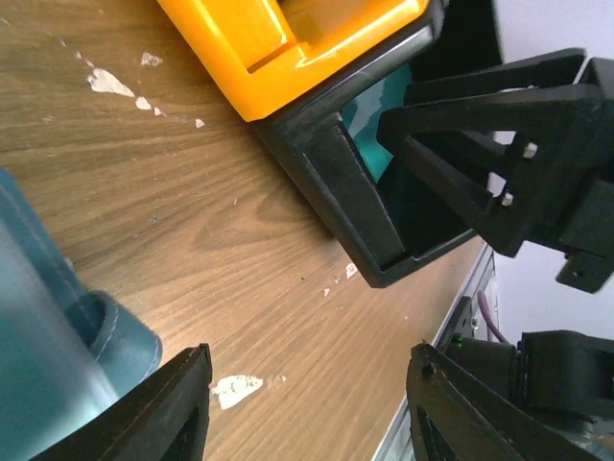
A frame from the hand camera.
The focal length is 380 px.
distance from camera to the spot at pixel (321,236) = 21.4 cm
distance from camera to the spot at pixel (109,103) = 11.6 cm
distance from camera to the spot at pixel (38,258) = 9.5 cm
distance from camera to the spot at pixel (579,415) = 30.1 cm
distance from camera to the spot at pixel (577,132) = 11.9 cm
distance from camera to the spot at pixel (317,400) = 21.0 cm
